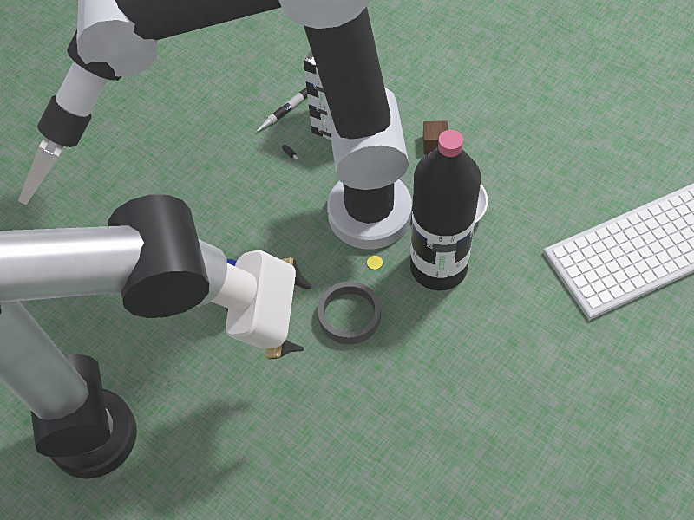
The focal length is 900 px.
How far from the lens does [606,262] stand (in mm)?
1356

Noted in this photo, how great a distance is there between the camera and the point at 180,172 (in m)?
1.493

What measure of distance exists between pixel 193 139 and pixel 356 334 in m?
0.473

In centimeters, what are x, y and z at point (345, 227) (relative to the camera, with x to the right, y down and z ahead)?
(-0.2, -5.0, 138.3)

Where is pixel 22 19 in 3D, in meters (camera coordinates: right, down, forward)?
(-0.606, -0.450, 1.688)

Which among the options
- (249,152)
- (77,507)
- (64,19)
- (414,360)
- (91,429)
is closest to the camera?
(91,429)

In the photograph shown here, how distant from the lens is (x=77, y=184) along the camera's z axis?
1489 mm

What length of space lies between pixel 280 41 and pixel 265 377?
657 mm

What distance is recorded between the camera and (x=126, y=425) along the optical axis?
1234mm

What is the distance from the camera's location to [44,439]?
1.109 metres

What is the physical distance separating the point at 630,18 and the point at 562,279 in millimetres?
571

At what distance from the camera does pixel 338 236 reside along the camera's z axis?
140.6 centimetres

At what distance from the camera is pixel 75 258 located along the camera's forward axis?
35.16 inches

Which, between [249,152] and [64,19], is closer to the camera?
[249,152]

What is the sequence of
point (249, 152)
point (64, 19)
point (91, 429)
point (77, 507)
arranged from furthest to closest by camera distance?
point (64, 19) > point (249, 152) > point (77, 507) > point (91, 429)

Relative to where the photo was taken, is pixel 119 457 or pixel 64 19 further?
pixel 64 19

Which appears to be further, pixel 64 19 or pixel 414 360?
pixel 64 19

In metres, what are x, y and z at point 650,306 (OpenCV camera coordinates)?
(0.448, 0.069, 1.333)

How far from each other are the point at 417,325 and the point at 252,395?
0.862 feet

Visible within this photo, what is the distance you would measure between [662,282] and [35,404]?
0.889 metres

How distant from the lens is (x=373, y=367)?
4.271 feet

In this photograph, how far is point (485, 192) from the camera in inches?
55.32

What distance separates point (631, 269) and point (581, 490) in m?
0.347
